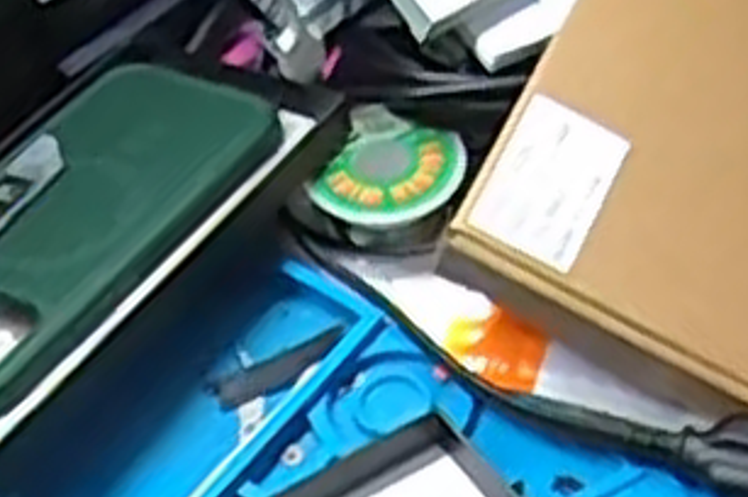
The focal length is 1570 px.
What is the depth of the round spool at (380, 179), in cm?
52.2
